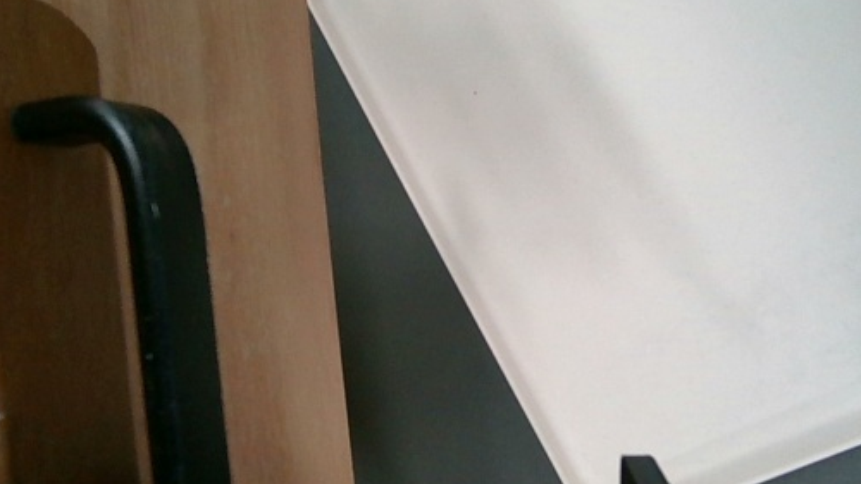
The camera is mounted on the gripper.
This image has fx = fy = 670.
left/right distance from the fingertips to the black bar handle at column 174, row 345
Left 4.1 centimetres
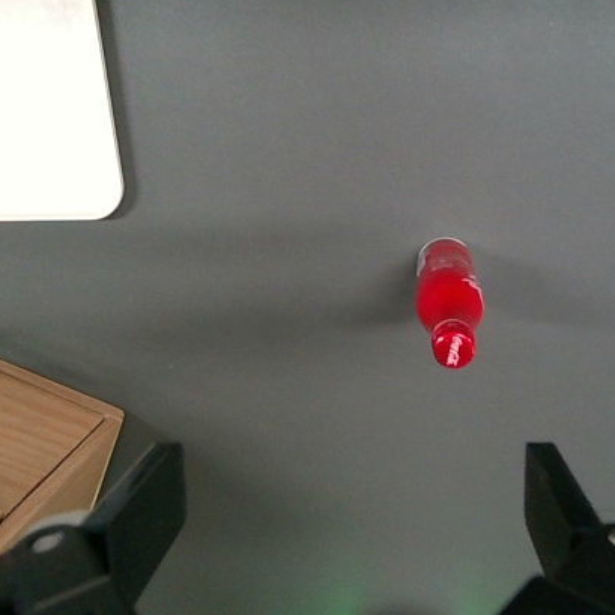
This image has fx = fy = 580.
left/right distance from the fingertips to the bottle
Right 5.4 centimetres
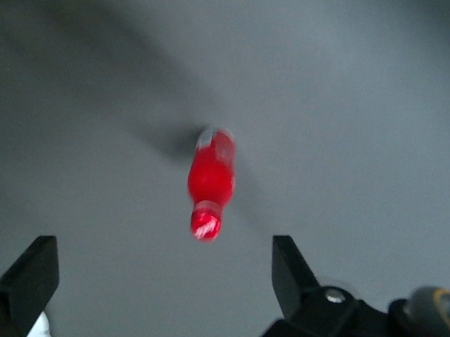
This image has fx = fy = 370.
left/right distance from the fingertips to the small red bottle
Right 3.5 centimetres
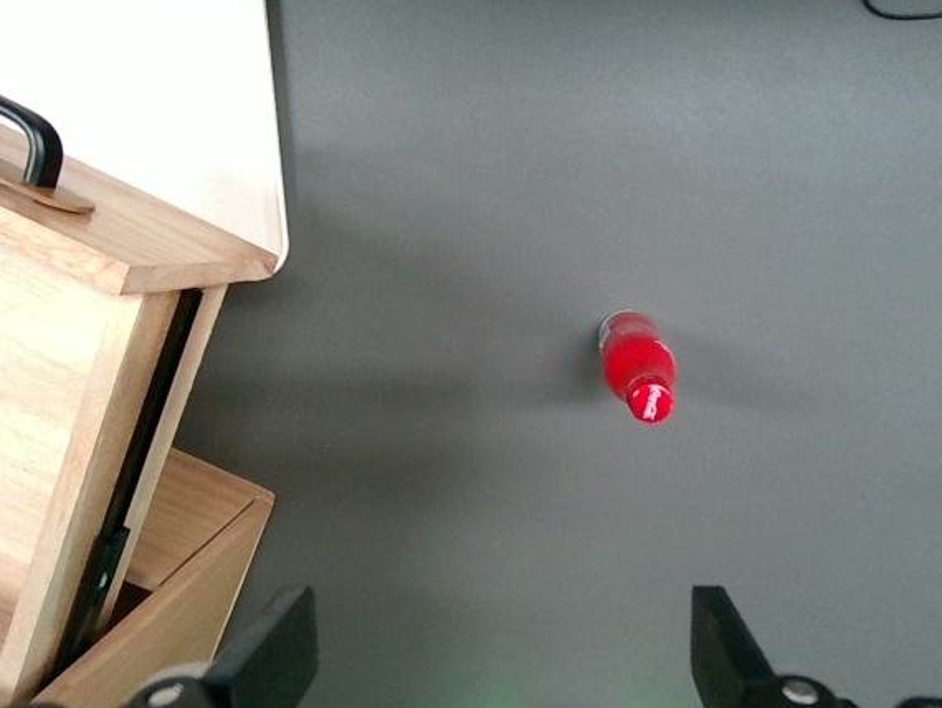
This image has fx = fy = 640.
left/right distance from the fingertips to the handle
Left 22.6 centimetres
